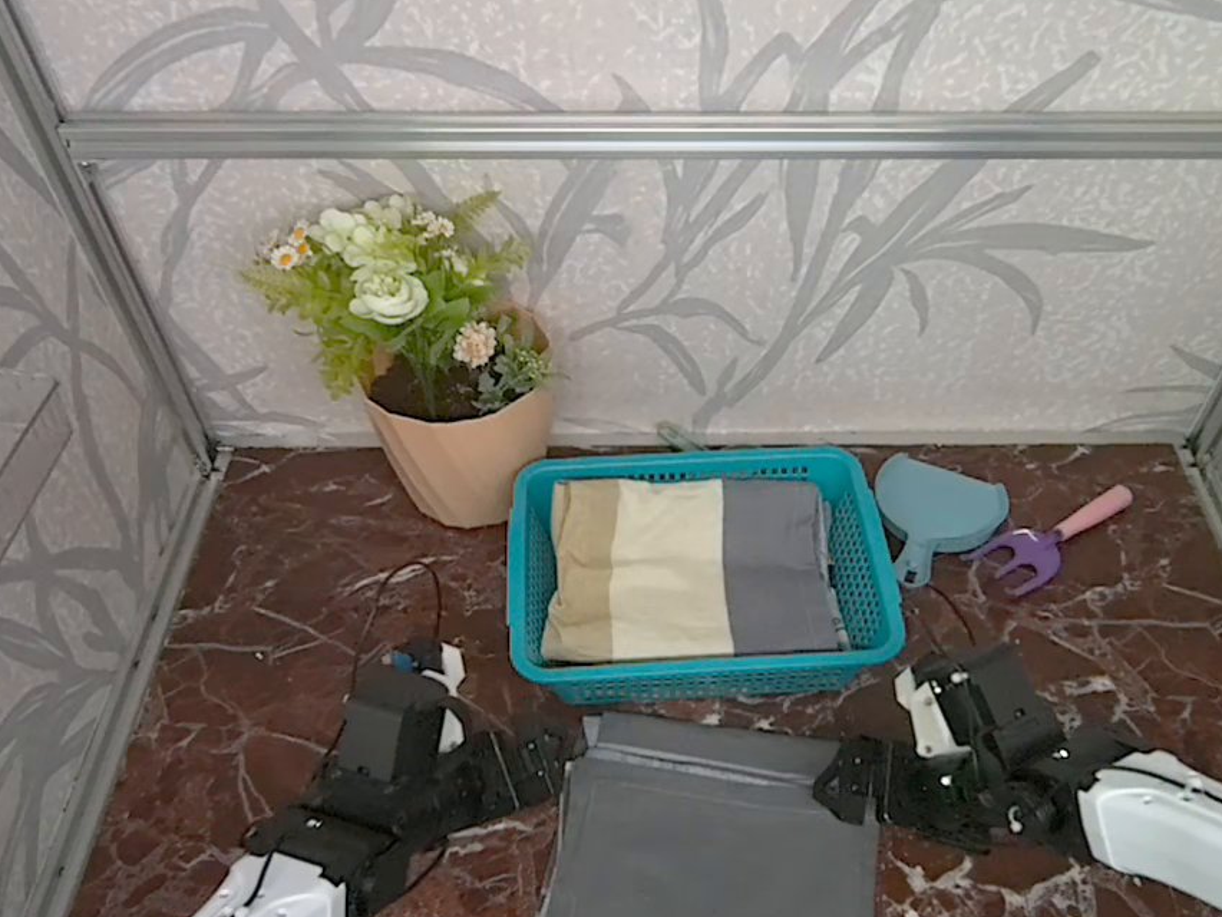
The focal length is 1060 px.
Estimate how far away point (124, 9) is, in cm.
88.9
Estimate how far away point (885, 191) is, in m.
1.04
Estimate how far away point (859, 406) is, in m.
1.24
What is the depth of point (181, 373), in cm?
118.6
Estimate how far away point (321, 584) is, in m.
1.11
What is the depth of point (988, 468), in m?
1.21
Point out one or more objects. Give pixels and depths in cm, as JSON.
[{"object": "pink handled brush", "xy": [1115, 500], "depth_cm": 116.6}]
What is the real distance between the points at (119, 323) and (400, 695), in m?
0.66
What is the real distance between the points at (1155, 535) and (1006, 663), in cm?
53.1
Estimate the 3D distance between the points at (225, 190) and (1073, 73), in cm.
80.1
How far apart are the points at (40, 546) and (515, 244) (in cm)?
53.4
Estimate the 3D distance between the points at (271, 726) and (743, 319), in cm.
63.6
